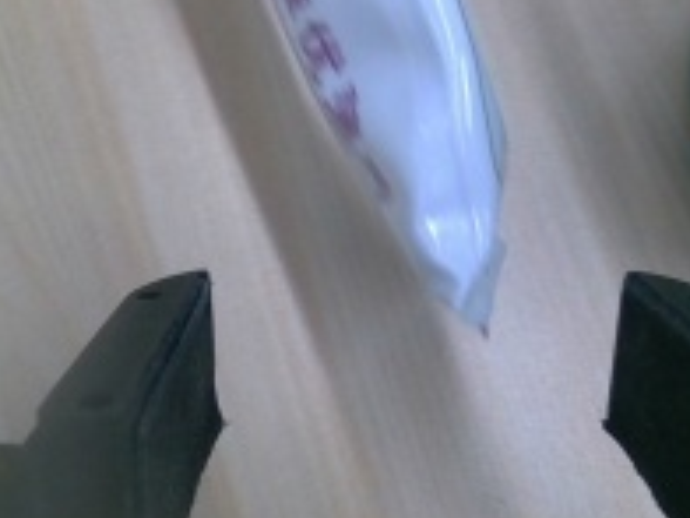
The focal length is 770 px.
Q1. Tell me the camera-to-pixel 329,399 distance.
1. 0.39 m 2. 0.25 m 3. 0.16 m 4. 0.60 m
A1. 3.

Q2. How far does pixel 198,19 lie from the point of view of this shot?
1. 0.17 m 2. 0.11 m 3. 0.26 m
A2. 1.

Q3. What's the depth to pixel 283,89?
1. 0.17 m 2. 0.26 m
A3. 1.

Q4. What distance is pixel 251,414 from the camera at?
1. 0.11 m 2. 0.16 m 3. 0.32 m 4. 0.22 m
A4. 2.

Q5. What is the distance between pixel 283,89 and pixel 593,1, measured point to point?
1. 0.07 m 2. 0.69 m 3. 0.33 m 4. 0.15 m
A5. 1.

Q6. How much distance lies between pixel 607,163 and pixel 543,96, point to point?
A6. 0.02 m

